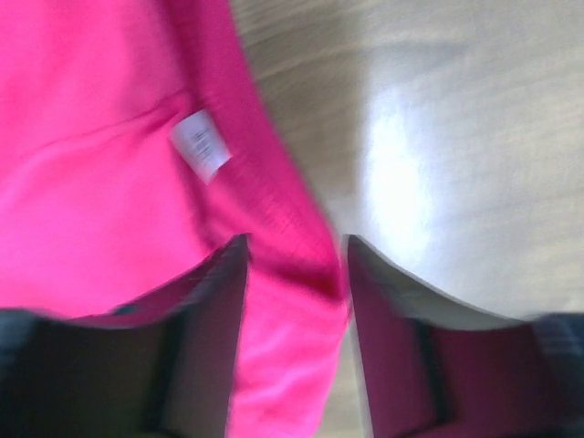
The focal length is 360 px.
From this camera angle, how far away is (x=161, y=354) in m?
0.06

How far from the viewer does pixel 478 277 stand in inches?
8.34

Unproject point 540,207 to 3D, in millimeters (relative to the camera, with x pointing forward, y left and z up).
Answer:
(194, -143, 6)

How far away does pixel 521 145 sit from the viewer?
18.1 centimetres

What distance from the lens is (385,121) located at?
17.9 centimetres

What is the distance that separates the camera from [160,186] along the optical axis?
194 millimetres

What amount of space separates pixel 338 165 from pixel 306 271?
2.67 inches

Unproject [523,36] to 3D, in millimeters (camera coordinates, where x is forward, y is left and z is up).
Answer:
(162, -112, 88)

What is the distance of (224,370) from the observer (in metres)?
0.10

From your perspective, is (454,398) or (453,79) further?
(453,79)

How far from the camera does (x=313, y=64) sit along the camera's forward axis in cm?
16.9

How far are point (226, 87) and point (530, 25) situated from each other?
0.500 feet

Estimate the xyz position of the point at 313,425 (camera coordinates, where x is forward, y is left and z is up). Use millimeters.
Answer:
(262, -13, -165)

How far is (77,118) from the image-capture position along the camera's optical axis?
181 millimetres

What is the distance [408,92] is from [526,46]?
2.38 inches

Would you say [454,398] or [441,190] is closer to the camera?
[454,398]

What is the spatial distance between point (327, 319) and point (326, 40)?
165mm

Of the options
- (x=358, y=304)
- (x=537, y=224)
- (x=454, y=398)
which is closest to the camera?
(x=454, y=398)

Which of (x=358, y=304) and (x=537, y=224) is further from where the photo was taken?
(x=537, y=224)

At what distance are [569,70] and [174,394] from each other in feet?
0.72

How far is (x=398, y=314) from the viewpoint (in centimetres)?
7.4

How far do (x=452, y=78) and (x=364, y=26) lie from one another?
0.05 metres

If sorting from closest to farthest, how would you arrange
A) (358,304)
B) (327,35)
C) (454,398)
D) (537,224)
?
(454,398), (358,304), (327,35), (537,224)
